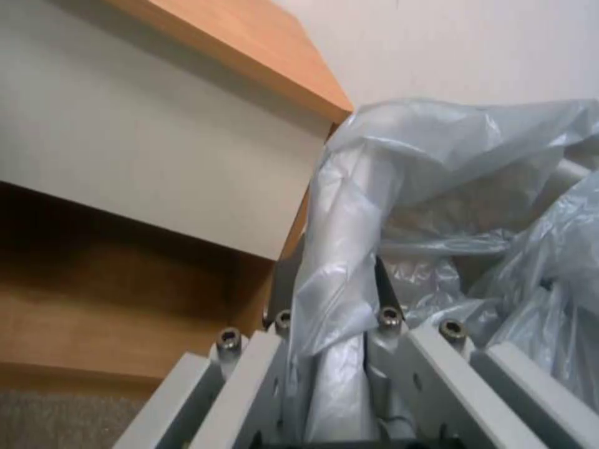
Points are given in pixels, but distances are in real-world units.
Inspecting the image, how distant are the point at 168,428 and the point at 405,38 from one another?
687mm

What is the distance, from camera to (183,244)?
0.62 meters

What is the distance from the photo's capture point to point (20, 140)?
0.27m

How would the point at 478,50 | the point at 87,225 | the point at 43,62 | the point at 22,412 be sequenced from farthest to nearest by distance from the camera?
the point at 478,50 > the point at 87,225 > the point at 22,412 > the point at 43,62

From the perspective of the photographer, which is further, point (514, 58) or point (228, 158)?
point (514, 58)

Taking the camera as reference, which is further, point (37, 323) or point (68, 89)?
point (37, 323)

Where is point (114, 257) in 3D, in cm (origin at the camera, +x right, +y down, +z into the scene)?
(-32.4, 3.7, 52.8)

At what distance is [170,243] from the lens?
60.7 centimetres

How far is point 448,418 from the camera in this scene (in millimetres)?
73

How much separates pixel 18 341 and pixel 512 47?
979 millimetres

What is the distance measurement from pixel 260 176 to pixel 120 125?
0.14 metres

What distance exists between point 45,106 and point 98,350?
0.907 feet

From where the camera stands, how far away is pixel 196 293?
22.18 inches

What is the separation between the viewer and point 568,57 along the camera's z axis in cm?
70.8

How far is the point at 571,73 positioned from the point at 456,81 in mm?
309

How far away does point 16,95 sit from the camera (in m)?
0.25

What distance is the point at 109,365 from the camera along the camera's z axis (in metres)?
0.42

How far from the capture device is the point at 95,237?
1.748 feet

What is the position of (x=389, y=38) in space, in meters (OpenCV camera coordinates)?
(0.182, -0.292, 0.613)

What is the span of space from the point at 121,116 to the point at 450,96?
0.69 m

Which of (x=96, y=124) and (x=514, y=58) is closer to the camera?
(x=96, y=124)

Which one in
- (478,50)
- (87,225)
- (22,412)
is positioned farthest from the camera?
(478,50)

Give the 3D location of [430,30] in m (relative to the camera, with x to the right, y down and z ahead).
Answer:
(0.270, -0.309, 0.620)
